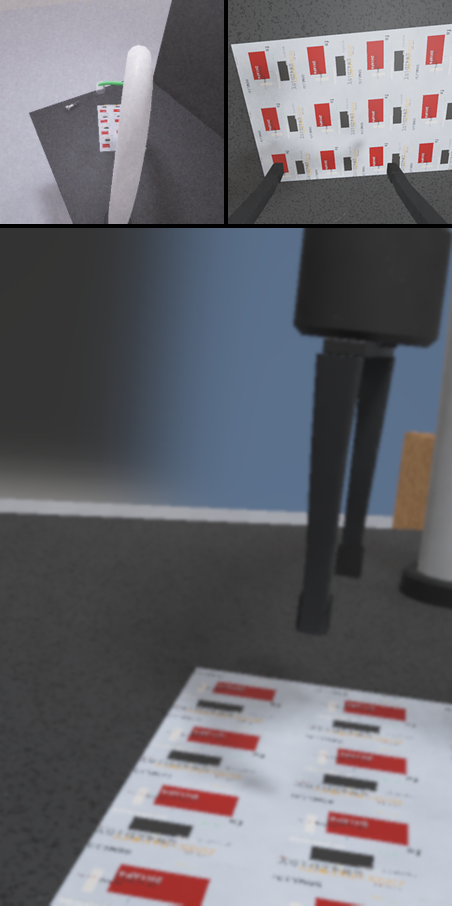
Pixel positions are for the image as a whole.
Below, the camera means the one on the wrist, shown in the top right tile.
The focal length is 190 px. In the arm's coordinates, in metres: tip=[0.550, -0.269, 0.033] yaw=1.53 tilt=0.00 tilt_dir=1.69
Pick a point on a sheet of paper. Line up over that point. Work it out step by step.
Sheet of paper: pixel (357, 100)
Spot straight below the gripper: (334, 132)
Error right in the image ≈ 0.031 m
Error up in the image ≈ 0.049 m
Image right, in the arm's axes = (cos(yaw), sin(yaw)) = (cos(1.53), sin(1.53)) = (0.041, 0.999)
Image up, in the arm's axes = (-sin(yaw), cos(yaw)) = (-0.999, 0.041)
Move = error right × image right + error up × image up = 0.031 × (0.041, 0.999) + 0.049 × (-0.999, 0.041) = (-0.048, 0.033) m
New position = tip + move = (0.550, -0.269) + (-0.048, 0.033) = (0.502, -0.236) m
Length of the move = √((-0.048)² + 0.033²) = 0.058 m
Lined up before the move (within 0.02 m)? 0.058 ≥ 0.02, so no
